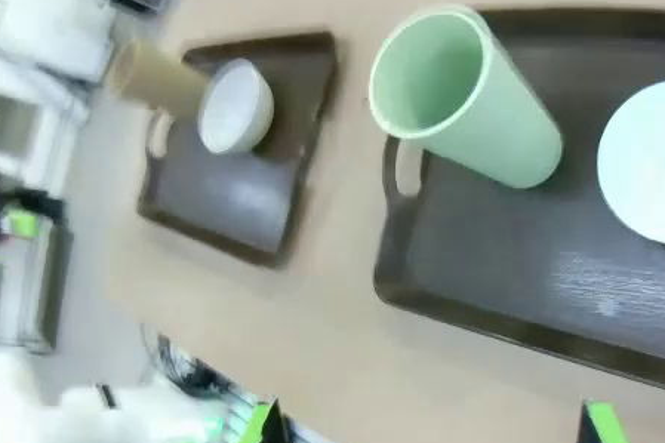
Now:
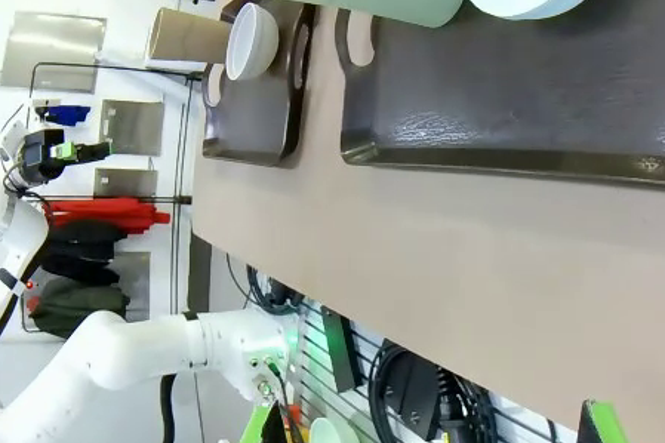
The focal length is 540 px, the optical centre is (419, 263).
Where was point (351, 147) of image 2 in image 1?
[384, 281]
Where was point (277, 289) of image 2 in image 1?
[200, 372]
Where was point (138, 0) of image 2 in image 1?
out of view
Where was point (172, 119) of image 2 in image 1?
[49, 124]
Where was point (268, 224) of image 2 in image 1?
[229, 320]
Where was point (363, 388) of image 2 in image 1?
out of view
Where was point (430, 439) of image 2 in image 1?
out of view
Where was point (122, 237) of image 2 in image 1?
out of view
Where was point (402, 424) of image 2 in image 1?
out of view
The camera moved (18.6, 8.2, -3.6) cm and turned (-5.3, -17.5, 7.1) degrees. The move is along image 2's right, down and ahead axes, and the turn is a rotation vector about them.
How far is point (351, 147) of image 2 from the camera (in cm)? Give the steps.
Match in image 1: (384, 281)
Lens distortion: small
With the camera's turn undone = (384, 281) rotated by (5.3, 17.5, -7.1) degrees = (551, 224)
Disparity in x = 551 - 351 = 200 px
Pixels from centre = 551 - 419 = 132 px
Depth = (focal length × move right - pixels from centre × move ahead) / disparity = (540 × 18.6 - 132 × (-3.6)) / 200 = (10044 - (-475.2)) / 200 = 10519.2 / 200 = 52.6 cm
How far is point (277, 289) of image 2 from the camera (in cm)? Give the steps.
Match in image 1: (200, 372)
Lens distortion: too large to triangulate
Depth ≈ 99.9 cm
